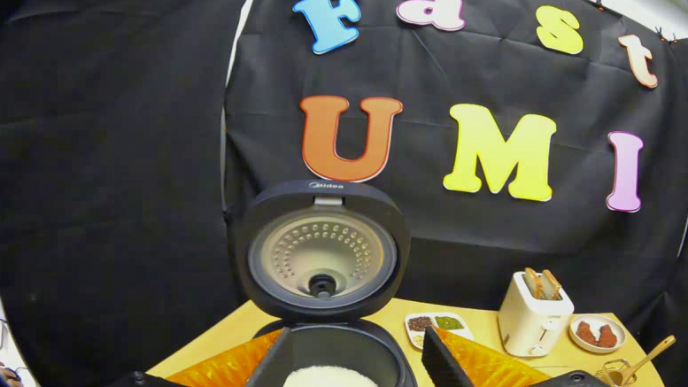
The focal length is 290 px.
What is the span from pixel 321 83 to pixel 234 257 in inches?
28.58

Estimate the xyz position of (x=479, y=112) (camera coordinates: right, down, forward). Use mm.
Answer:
(372, -267, 698)

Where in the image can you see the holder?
(613, 376)

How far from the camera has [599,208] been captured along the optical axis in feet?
1.880

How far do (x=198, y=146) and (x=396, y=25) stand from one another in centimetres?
74.4

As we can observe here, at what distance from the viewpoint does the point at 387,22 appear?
740 mm

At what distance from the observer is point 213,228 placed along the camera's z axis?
0.865 meters

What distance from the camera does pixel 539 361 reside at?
0.383 m

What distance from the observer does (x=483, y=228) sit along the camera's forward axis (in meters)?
0.712

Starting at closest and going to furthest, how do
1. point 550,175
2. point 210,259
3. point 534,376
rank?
point 534,376 → point 550,175 → point 210,259

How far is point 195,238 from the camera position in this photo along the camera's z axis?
0.807 metres

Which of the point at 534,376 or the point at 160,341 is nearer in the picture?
the point at 534,376

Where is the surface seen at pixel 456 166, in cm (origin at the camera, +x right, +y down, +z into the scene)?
(30.6, -8.9, 73.0)

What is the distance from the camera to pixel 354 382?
1.103 ft

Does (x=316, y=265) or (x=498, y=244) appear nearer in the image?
(x=316, y=265)

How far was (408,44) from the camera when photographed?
732mm

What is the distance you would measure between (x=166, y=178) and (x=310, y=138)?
45.5 centimetres

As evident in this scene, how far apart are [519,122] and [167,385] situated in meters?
0.874
